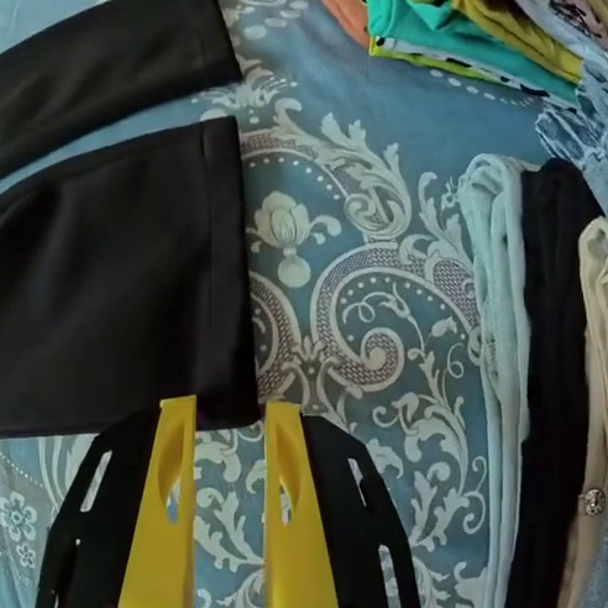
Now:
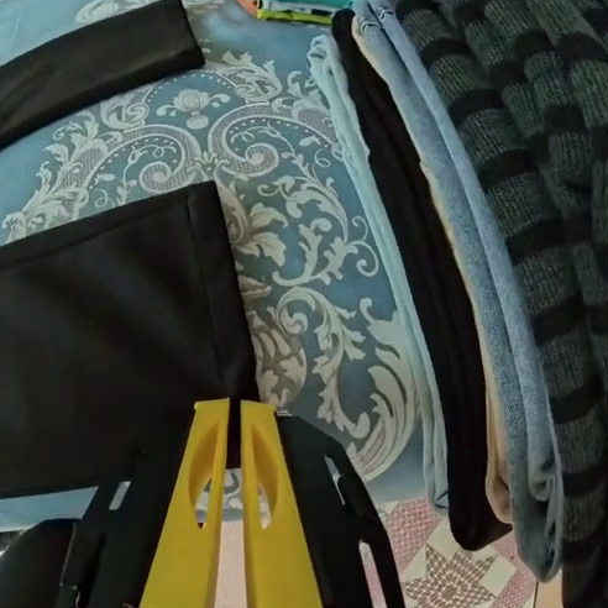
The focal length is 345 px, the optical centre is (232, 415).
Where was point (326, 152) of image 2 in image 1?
[464, 350]
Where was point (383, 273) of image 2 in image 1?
[485, 528]
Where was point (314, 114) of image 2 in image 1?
[454, 271]
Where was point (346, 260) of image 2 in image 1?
[454, 517]
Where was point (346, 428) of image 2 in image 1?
out of view
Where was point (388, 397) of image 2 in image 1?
out of view
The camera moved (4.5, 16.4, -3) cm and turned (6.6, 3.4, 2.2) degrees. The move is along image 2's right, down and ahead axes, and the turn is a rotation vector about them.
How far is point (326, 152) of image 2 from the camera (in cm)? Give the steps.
In image 1: (464, 350)
Lens distortion: too large to triangulate
Depth by eye ≈ 19.7 cm
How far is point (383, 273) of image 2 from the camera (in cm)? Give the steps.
In image 1: (485, 528)
Lens distortion: too large to triangulate
Depth by eye ≈ 19.0 cm
